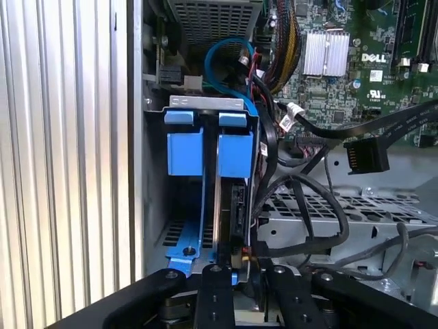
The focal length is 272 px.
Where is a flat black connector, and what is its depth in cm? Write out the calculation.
Pixel: (366, 156)
Edge pixels: (364, 139), (369, 173)
Apparent span = sqrt((369 - 364)**2 + (173 - 139)**2) = 34 px
Actual span ~ 1.4 cm
Distance = focal length * actual span / apparent span = 272 * 1.4 / 34 = 11.2 cm
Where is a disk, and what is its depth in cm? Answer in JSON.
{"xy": [234, 158], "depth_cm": 16.5}
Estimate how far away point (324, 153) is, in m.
0.29
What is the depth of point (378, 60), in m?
0.28
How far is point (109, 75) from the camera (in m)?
0.30
